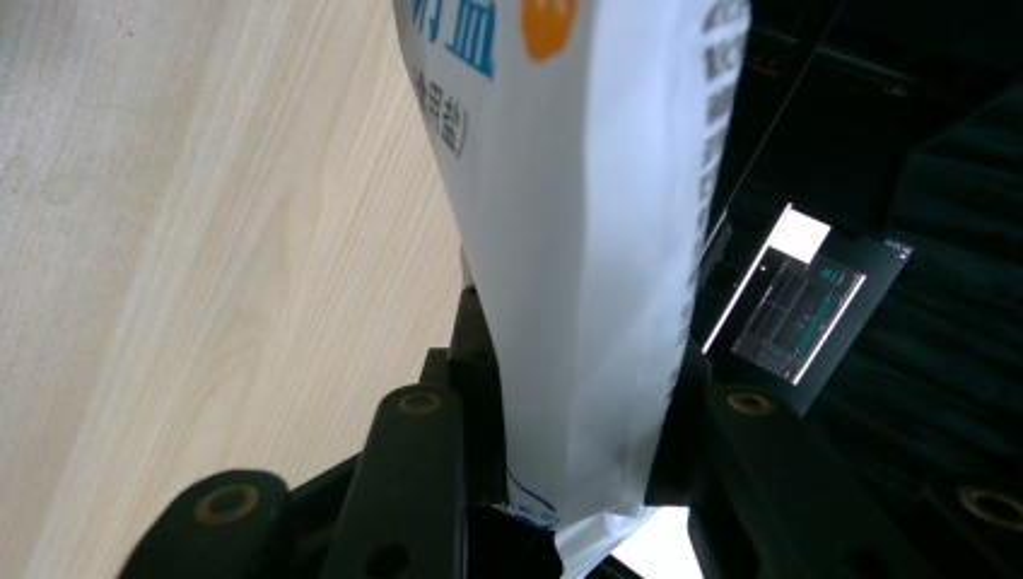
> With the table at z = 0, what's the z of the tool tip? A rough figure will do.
I'd estimate 6 inches.
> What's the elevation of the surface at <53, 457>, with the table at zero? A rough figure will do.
It's 0 inches up.
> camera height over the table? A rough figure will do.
The camera is at 7 inches.
